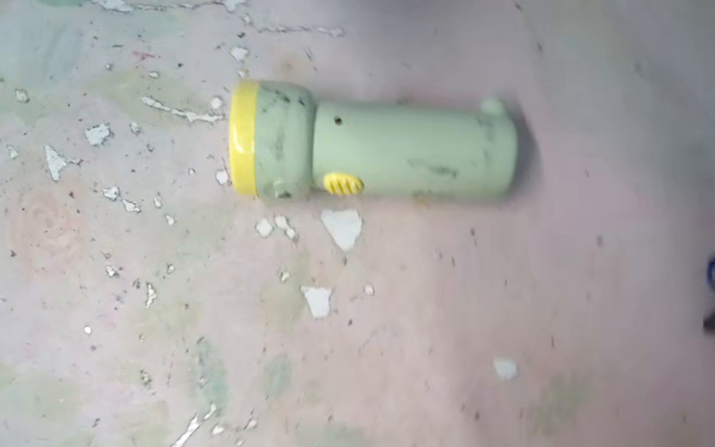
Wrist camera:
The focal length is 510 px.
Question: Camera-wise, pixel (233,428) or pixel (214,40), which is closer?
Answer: Pixel (233,428).

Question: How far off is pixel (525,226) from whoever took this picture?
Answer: 25.7 cm.

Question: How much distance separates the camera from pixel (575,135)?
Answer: 26.7 cm.

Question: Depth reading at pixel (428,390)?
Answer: 23.9 cm.

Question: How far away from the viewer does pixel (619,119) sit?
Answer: 27.0 cm.

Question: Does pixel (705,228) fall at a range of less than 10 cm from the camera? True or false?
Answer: False.

